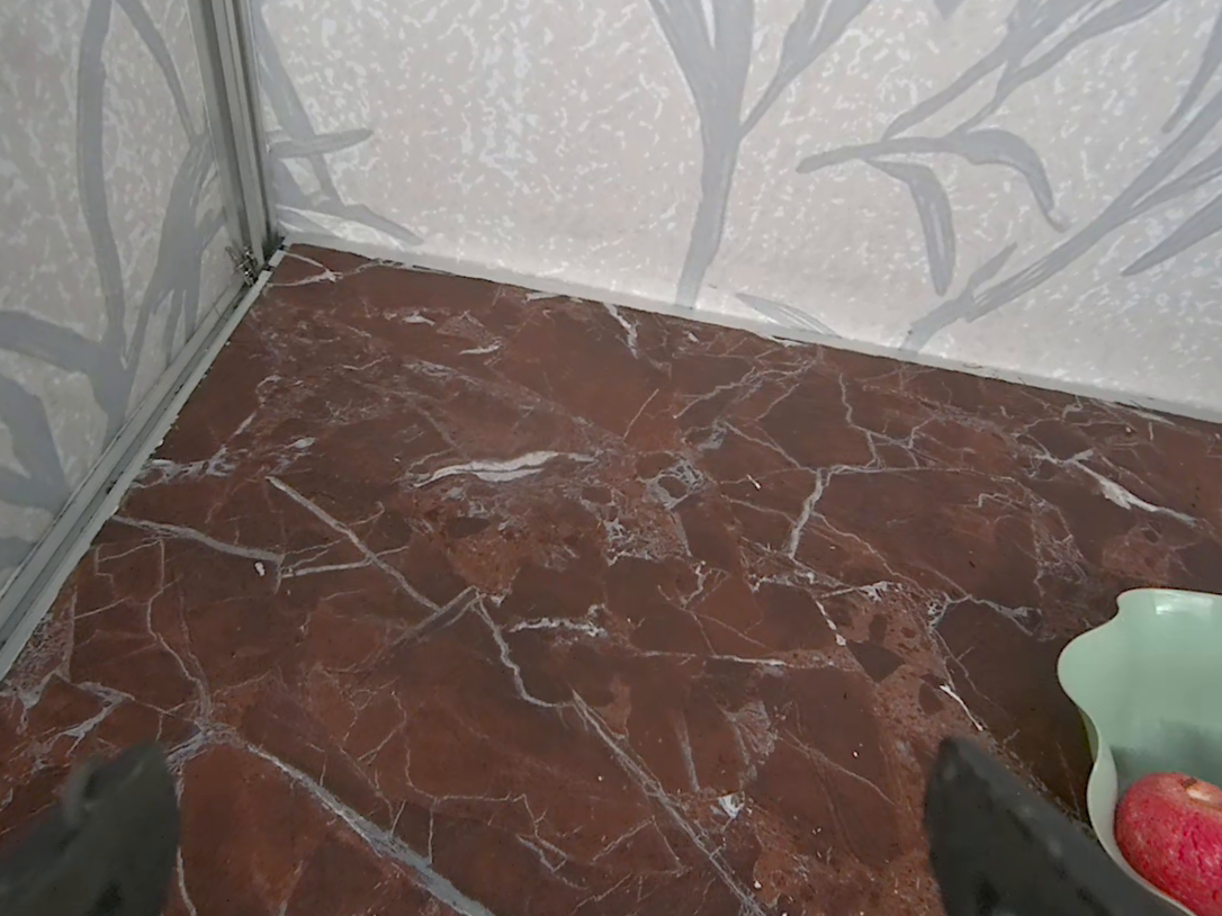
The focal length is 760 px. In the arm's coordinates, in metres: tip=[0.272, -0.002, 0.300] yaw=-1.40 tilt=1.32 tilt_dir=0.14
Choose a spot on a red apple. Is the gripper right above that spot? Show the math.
Red apple: pixel (1195, 841)
Going straight down, the gripper lands: below the picture
Error right in the picture ≈ 0.329 m
Error up in the picture ≈ 0.082 m
Picture right, in the arm's axes = (cos(yaw), sin(yaw)) = (cos(-1.40), sin(-1.40)) = (0.170, -0.985)
Picture up, in the arm's axes = (-sin(yaw), cos(yaw)) = (0.985, 0.170)
Move = error right * picture right + error up * picture up = 0.329 * (0.170, -0.985) + 0.082 * (0.985, 0.170) = (0.137, -0.310) m
Target = tip + move = (0.272, -0.002) + (0.137, -0.310) = (0.409, -0.312) m
Distance to move = sqrt(0.137^2 + (-0.310)^2) = 0.339 m
Lined up (within 0.02 m)? 0.339 >= 0.02, so no
